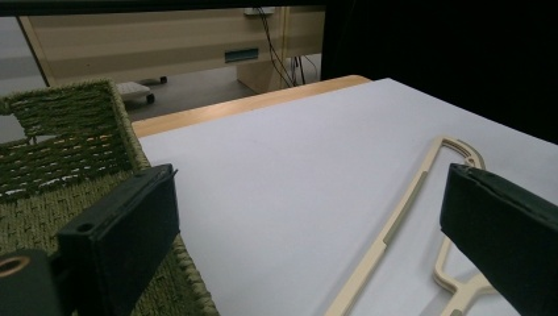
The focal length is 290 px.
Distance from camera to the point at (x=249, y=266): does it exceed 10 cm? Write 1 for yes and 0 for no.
1
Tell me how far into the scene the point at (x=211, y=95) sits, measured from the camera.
191.5 cm.
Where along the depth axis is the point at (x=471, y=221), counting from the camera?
8.2 cm.
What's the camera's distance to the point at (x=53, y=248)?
26.1 cm.
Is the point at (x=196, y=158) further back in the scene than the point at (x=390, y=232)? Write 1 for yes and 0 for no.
1
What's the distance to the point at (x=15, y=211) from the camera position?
29.4 cm.
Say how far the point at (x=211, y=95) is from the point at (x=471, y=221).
195.0 cm.
